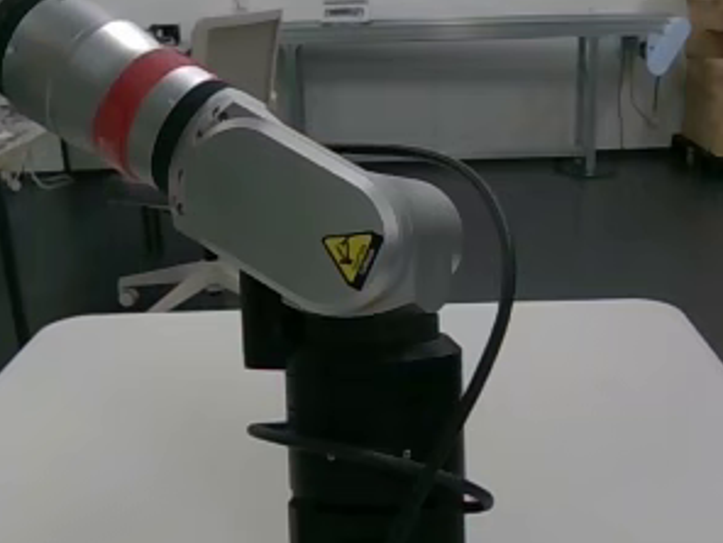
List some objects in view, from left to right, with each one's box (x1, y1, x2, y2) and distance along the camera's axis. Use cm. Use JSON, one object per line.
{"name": "office chair", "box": [117, 10, 281, 313], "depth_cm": 301.3}
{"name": "long grey table", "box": [281, 15, 672, 179], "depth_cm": 513.0}

